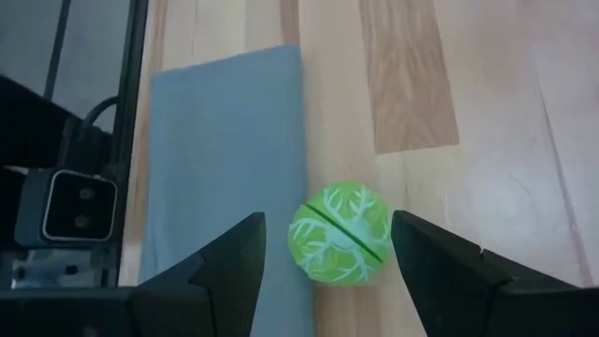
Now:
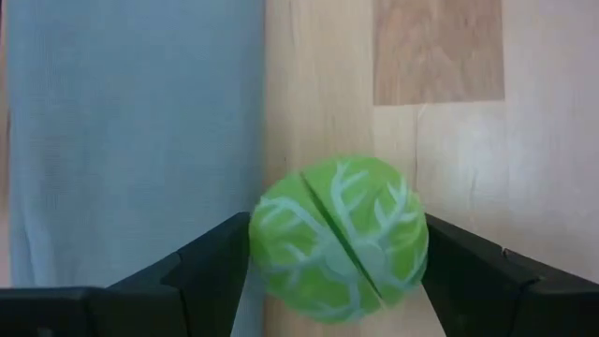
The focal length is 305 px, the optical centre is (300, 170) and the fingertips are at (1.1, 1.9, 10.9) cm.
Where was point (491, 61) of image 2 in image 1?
[448, 121]
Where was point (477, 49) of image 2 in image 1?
[438, 113]
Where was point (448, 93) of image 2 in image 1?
[423, 142]
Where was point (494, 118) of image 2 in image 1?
[455, 156]
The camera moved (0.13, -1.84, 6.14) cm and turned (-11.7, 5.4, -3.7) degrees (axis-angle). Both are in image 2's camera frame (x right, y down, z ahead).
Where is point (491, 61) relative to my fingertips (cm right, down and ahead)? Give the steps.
In image 1: (448, 121)
Lens distortion: small
Corrected for the turn = (448, 121) rotated by (11.7, -5.4, 3.7) degrees = (425, 67)
Shift in x = 425 − 491 = -66 px
Pixels from centre = 425 − 300 = 125 px
Depth = (focal length × move right − pixels from centre × move ahead) ÷ shift = (305 × 0.13 − 125 × 6.14) ÷ (-66) = (39.65 − 767.5) ÷ (-66) = -727.85 ÷ (-66) = 11.0 cm
Right of the camera = (x − centre x) × depth ÷ focal length = (491 − 300) × 11.0 ÷ 305 = 6.9 cm
Down from the camera = (y − centre y) × depth ÷ focal length = (61 − 170) × 11.0 ÷ 305 = -3.9 cm
From the fingertips = (right, down, depth) − fingertips = (6.9, -3.9, 11.0) − (1.1, 1.9, 10.9) = (5.8, -5.8, 0.1) cm
If I closed now, would that point be between the fingertips? no
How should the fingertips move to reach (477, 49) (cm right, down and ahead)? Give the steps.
In image 1: (438, 113)
Lens distortion: small
Corrected for the turn = (438, 113) rotated by (11.7, -5.4, 3.7) degrees = (417, 57)
Shift in x = 417 − 477 = -60 px
Pixels from centre = 417 − 300 = 117 px
Depth = (focal length × move right − pixels from centre × move ahead) ÷ shift = (305 × 0.13 − 117 × 6.14) ÷ (-60) = (39.65 − 718.38) ÷ (-60) = -678.73 ÷ (-60) = 11.3 cm
Right of the camera ≈ 6.7 cm
Down from the camera ≈ -4.6 cm
From the fingertips = (right, down, depth) − fingertips = (6.7, -4.6, 11.3) − (1.1, 1.9, 10.9) = (5.6, -6.5, 0.4) cm
If I closed now, would that point be between the fingertips? no
